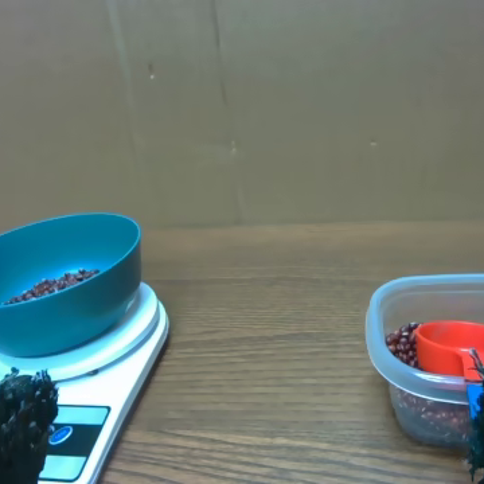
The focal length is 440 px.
### Hey, is the orange scoop seen at (436, 331) within 0.1 meters of your fingertips right now?
No

### What is the projected distance from the fingertips to the bowl seen at (32, 328) along the approach direction?
The axial distance from the jaws to the bowl seen at (32, 328) is 0.188 meters.

### Report the distance the scale seen at (101, 371) lies ahead of the fingertips along the gripper's heading.
Only counting the approach direction, the scale seen at (101, 371) is forward of the fingertip plane by 0.200 meters.

### If I wanted my jaws lined up with the bowl seen at (32, 328), how far would I slide sideways?
The horizontal offset in the image from the tool tip to the bowl seen at (32, 328) is 0.174 meters to the left.

### How much do the fingers need to go left or right to get in line with the scale seen at (101, 371)?
Measured left/right from the fingertips, the scale seen at (101, 371) sits 0.135 meters to the left.

